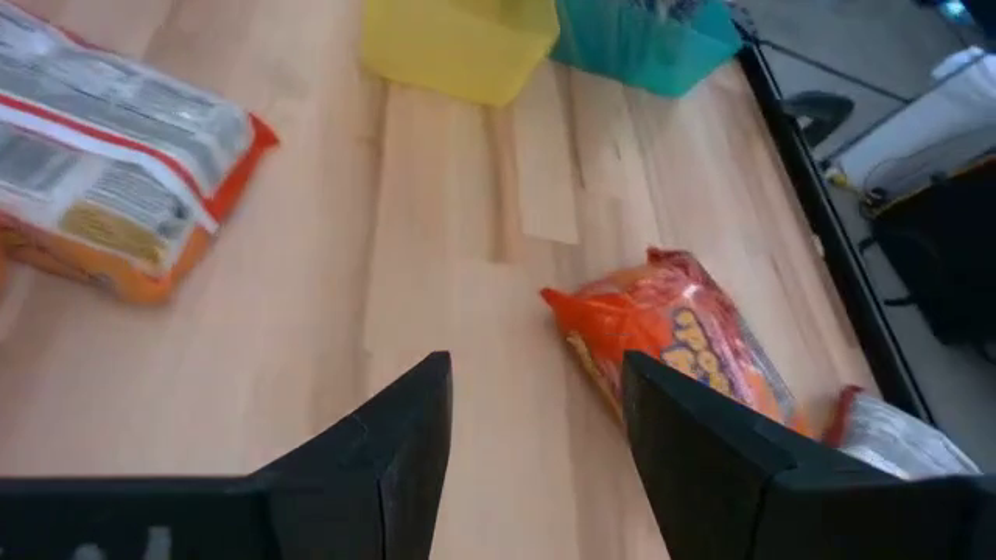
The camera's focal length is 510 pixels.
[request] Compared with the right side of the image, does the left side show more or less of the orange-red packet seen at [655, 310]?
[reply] less
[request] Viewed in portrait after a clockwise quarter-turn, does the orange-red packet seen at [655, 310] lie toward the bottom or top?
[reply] bottom
